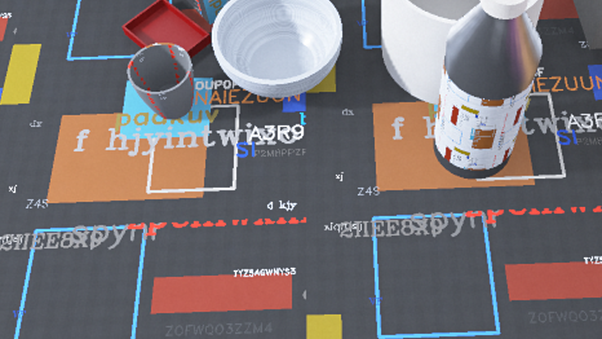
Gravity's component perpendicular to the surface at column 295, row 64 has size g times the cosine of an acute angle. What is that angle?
0 degrees
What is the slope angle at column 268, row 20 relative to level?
54 degrees
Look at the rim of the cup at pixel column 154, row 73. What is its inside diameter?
4.8 cm
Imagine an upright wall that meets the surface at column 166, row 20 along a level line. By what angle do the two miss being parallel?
90 degrees
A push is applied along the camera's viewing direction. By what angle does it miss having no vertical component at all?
60 degrees
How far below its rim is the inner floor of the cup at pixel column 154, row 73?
4.4 cm
